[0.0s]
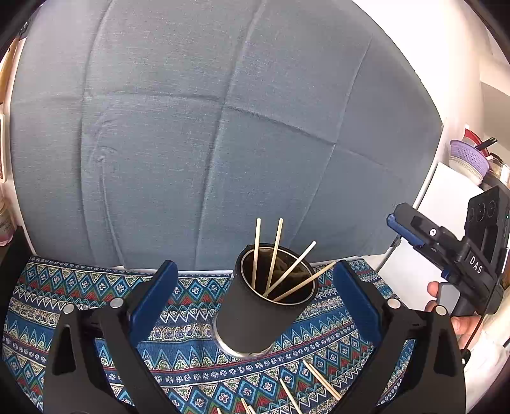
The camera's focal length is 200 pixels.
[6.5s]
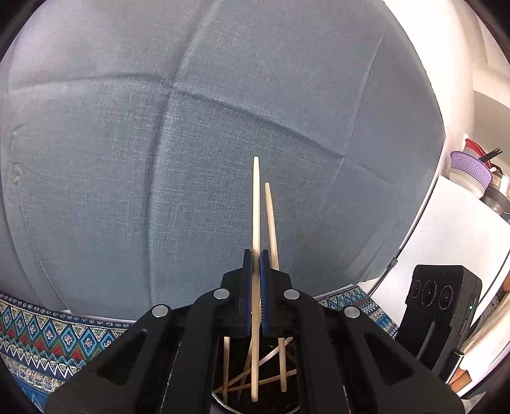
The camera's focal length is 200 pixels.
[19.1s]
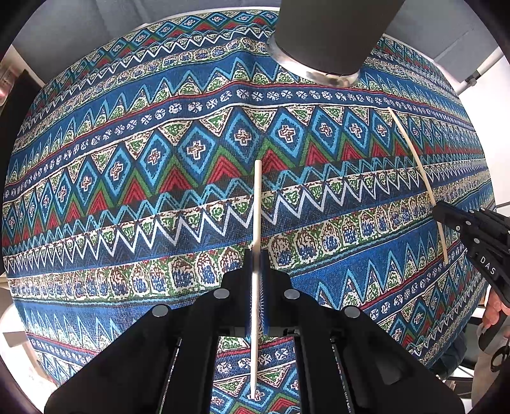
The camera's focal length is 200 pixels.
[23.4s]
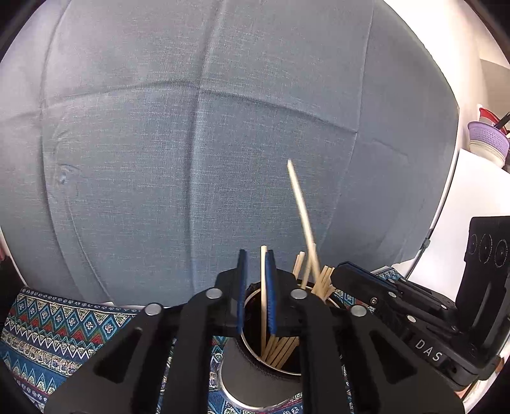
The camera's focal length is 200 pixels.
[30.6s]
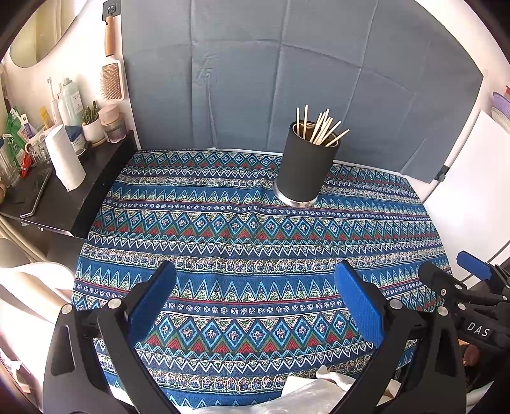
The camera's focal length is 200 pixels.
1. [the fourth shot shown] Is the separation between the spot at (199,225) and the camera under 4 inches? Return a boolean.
false
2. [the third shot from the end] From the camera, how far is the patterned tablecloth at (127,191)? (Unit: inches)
about 6.2 inches
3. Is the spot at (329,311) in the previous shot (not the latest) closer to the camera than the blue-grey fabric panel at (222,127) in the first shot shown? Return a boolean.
true
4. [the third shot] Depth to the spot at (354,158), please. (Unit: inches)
about 7.1 inches
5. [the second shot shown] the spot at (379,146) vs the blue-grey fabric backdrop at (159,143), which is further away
the spot at (379,146)
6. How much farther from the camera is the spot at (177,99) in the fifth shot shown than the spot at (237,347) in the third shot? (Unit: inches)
10.8 inches
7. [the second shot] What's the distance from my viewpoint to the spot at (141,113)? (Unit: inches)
about 4.7 inches
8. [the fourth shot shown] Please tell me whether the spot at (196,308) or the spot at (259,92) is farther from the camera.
the spot at (259,92)
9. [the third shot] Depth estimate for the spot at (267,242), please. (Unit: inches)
about 6.3 inches
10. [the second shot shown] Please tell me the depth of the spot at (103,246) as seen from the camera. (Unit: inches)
about 6.0 inches
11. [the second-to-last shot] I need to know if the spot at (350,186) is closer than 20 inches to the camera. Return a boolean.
true
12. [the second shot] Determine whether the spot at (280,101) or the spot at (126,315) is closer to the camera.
the spot at (280,101)
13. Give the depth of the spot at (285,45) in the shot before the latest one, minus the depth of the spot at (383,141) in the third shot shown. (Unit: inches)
-1.2 inches
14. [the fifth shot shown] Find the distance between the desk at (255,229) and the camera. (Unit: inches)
about 15.3 inches
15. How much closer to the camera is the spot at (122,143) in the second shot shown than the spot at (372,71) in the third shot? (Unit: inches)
3.5 inches
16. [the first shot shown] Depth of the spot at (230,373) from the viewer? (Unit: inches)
about 8.6 inches
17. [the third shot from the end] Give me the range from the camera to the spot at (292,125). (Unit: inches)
about 7.0 inches
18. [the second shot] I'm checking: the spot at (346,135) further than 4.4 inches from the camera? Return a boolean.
true
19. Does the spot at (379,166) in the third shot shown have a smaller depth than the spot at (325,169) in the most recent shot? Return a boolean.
true
